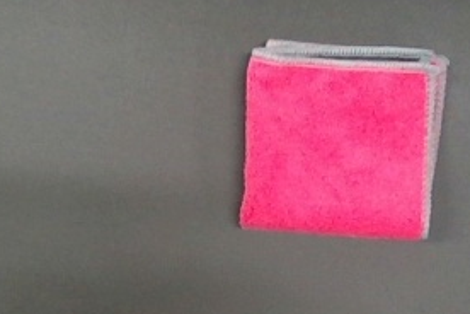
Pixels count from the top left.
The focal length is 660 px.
i wonder if the pink cloth is wider than 6 cm
True or false?
true
what is distance of the pink cloth to the camera
A rough figure will do.
42 cm
